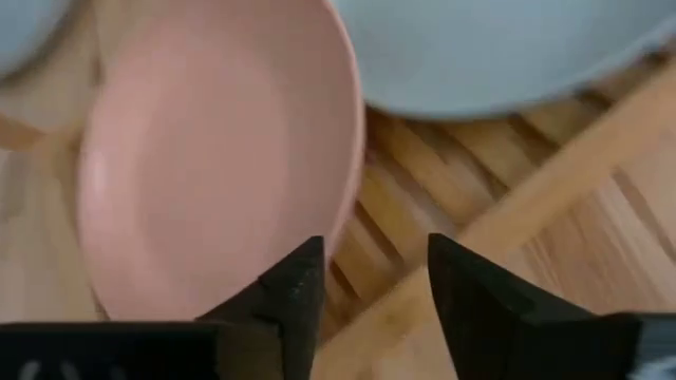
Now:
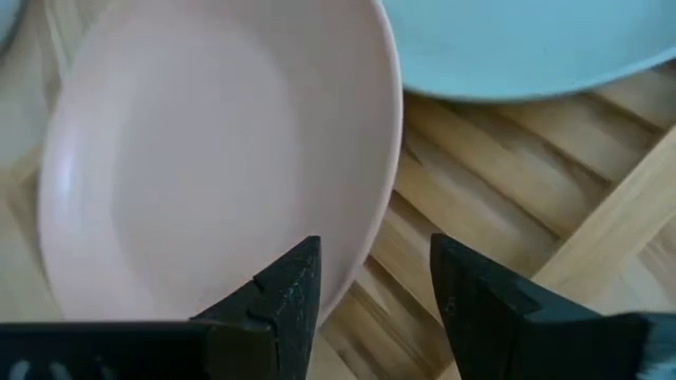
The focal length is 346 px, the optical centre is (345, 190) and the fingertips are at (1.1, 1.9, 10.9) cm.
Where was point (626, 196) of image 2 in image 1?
[519, 200]
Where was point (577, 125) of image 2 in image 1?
[500, 141]
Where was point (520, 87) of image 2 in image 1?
[461, 103]
